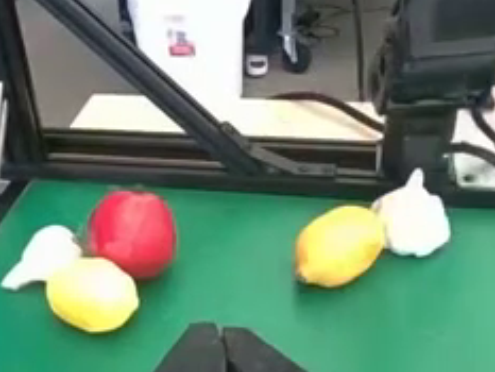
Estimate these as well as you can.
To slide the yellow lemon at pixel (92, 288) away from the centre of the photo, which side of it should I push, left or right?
Right.
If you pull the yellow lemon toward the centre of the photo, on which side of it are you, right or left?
Right.
